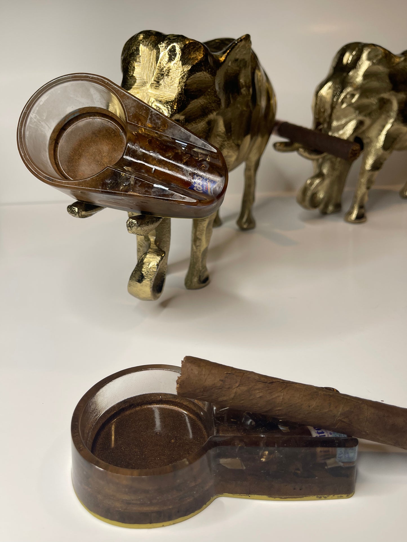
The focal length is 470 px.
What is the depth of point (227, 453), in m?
0.252
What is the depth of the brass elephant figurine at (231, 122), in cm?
37.0
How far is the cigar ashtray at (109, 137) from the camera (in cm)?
34.3
